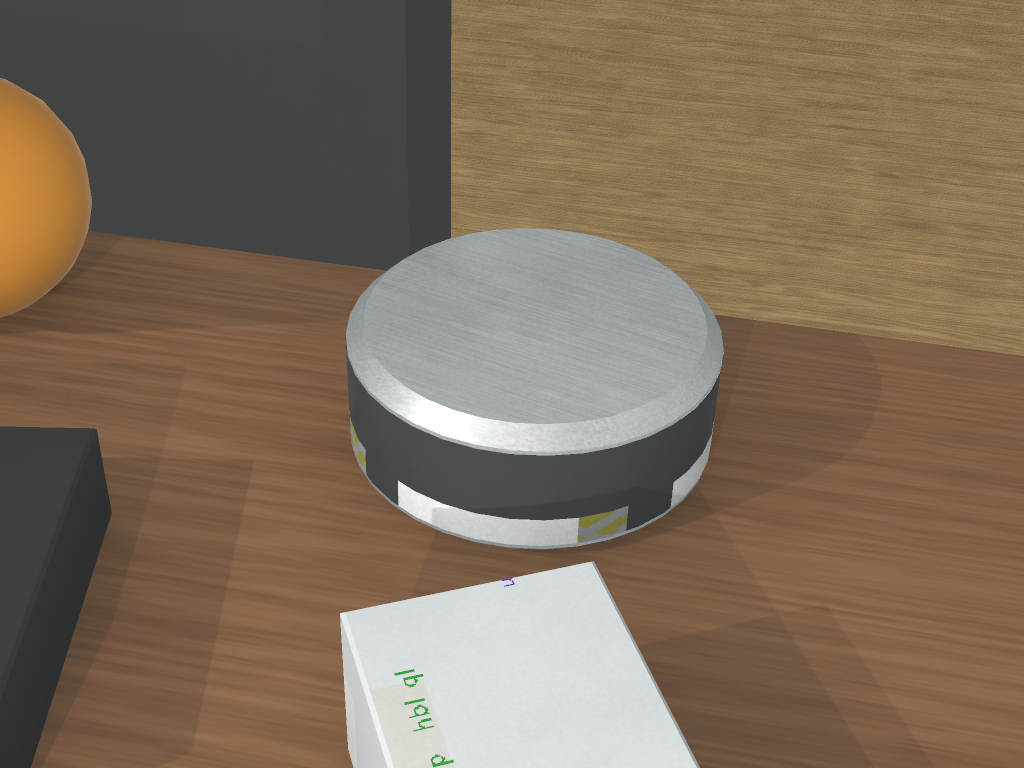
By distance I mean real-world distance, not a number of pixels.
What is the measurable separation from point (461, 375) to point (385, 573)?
0.148 ft

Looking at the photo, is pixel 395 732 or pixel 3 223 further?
pixel 3 223

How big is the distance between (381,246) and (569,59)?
80.6cm

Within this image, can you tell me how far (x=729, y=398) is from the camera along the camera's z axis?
1.215 ft

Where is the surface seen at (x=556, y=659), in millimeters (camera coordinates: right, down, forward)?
(7, 46, 249)

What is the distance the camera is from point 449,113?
169.6 cm

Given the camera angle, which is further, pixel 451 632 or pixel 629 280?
pixel 629 280

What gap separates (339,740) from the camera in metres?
0.282

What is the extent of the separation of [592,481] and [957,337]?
1.493m

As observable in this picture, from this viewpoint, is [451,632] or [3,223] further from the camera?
[3,223]

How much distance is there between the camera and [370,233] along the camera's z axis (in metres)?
1.589

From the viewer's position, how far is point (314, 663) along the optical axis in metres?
0.297

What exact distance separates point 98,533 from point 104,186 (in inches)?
54.06

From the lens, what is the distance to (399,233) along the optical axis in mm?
1581

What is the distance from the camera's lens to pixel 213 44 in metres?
1.492

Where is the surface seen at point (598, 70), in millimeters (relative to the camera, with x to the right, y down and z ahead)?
(131, -474, 2257)

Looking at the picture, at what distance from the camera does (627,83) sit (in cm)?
222.4
